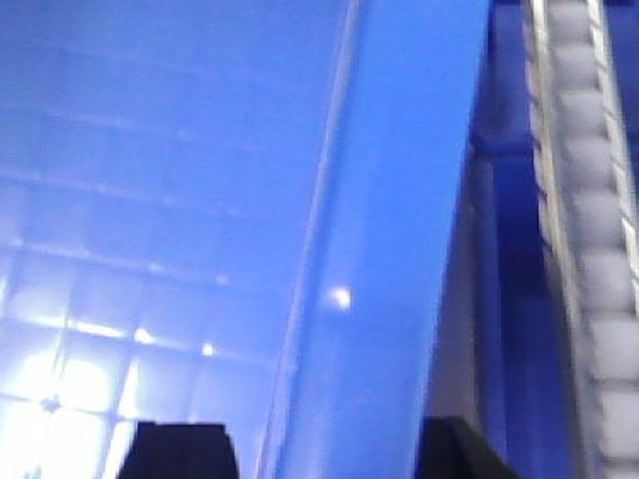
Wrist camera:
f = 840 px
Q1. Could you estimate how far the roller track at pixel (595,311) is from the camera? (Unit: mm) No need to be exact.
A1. Roughly 398mm

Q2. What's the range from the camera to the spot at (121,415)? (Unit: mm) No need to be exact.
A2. Roughly 251mm

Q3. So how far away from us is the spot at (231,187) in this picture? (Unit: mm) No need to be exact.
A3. Roughly 269mm

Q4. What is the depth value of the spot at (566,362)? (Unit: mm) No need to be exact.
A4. Roughly 387mm

